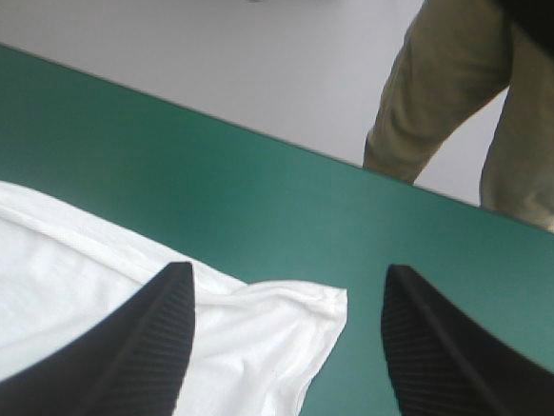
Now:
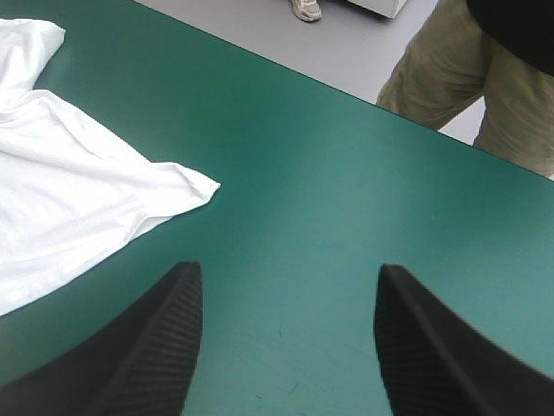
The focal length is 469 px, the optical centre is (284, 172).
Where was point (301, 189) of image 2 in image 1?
hidden
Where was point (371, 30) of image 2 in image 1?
out of view
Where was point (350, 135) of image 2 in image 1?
[272, 192]
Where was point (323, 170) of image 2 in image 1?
[235, 255]
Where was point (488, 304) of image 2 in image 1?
out of view
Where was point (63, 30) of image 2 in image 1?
out of view
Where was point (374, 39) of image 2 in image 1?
[329, 9]
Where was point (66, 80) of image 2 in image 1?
out of view
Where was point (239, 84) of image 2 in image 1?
[116, 136]
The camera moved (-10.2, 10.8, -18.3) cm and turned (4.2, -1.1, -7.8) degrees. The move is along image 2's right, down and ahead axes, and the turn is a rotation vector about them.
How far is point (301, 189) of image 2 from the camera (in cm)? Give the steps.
In image 1: hidden, so can't triangulate
Depth ≈ 60.8 cm
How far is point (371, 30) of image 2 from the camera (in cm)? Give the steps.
In image 1: out of view, so can't triangulate
Depth ≈ 198.5 cm
